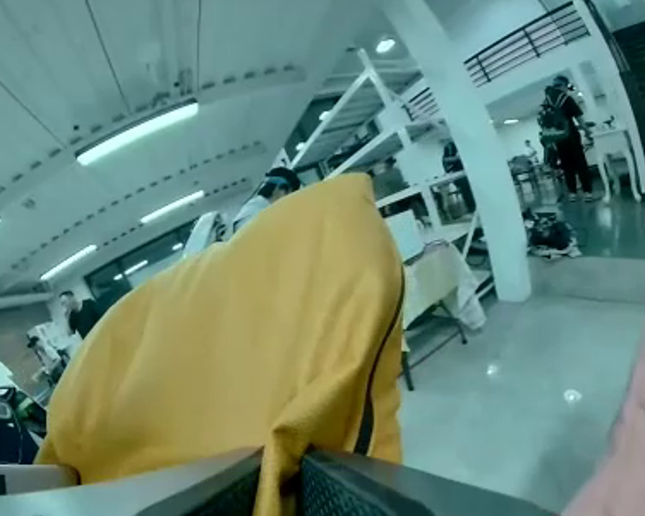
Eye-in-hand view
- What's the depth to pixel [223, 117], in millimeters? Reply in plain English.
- The estimated depth of pixel [223, 117] from the camera is 3247 millimeters.
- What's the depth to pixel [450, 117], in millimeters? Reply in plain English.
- The estimated depth of pixel [450, 117] from the camera is 1769 millimeters.
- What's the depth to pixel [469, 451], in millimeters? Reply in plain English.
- The estimated depth of pixel [469, 451] from the camera is 814 millimeters.
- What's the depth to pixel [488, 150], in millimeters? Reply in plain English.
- The estimated depth of pixel [488, 150] from the camera is 1704 millimeters.
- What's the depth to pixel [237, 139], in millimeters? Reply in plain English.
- The estimated depth of pixel [237, 139] from the camera is 4037 millimeters.
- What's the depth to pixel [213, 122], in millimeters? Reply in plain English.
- The estimated depth of pixel [213, 122] from the camera is 3234 millimeters.
